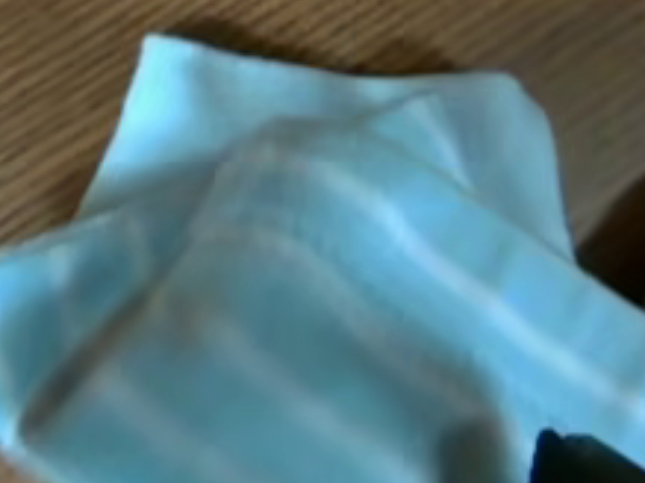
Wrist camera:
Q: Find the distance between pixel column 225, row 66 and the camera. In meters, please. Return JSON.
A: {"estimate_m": 0.142}
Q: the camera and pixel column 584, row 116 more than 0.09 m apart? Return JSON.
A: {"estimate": true}
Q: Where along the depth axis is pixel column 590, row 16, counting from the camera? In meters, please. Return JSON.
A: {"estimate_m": 0.155}
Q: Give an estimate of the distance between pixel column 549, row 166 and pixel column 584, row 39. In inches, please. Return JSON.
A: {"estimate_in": 1.1}
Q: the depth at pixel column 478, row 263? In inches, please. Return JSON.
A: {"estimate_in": 4.6}
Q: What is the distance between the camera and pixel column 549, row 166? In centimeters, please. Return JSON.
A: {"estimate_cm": 14.0}
